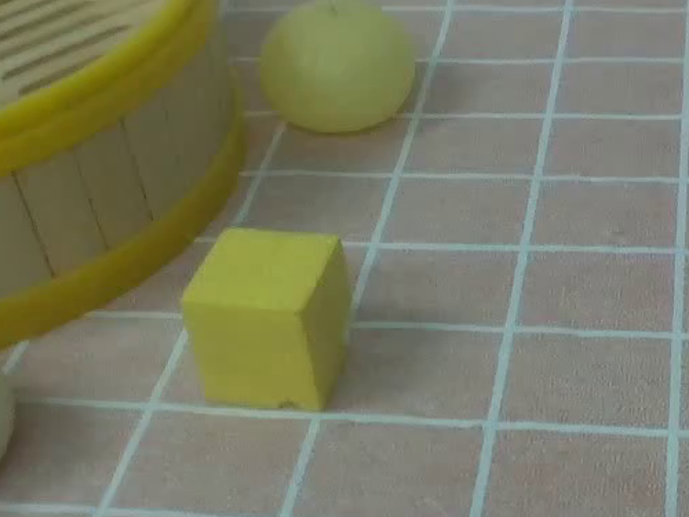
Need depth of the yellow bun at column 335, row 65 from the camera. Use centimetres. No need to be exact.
43
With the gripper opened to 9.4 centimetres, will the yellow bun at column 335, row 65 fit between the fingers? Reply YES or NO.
YES
